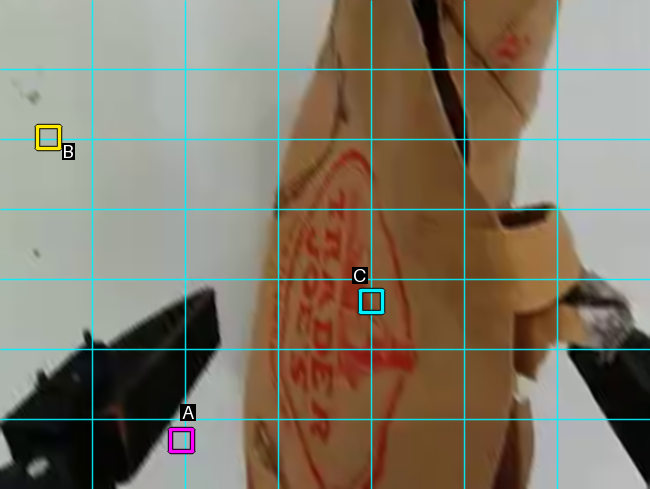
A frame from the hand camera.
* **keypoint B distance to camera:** 44.2 cm
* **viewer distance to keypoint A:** 47.8 cm
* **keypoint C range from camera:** 19.5 cm
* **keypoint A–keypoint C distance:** 36.1 cm
